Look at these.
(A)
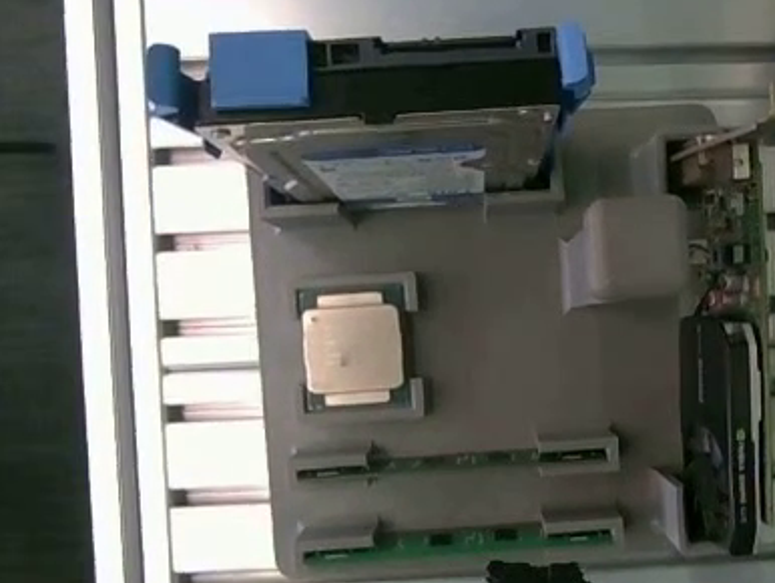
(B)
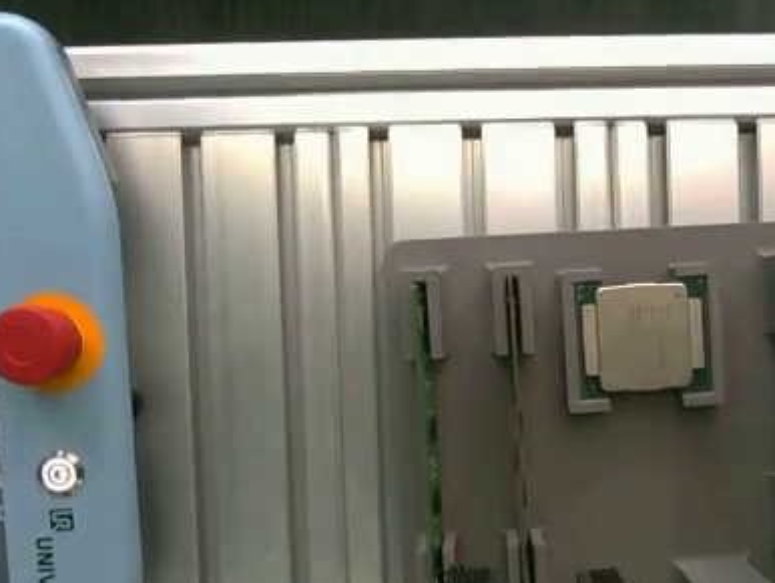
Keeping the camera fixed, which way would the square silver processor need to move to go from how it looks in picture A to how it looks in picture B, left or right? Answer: Right
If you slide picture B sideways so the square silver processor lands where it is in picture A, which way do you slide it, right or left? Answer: Left
